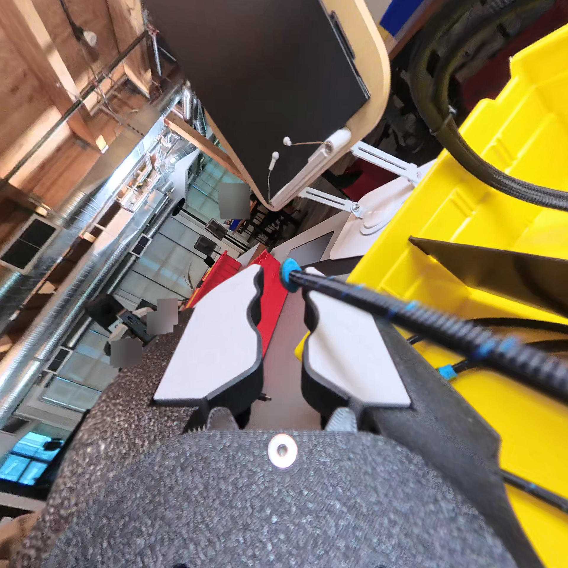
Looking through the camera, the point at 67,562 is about 1.4 inches away.
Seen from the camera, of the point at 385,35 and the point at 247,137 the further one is the point at 385,35.
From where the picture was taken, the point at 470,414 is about 2.4 inches away.
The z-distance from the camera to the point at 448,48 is 4.4 inches.
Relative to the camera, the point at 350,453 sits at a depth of 1.9 inches.
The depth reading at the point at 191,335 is 3.2 inches.
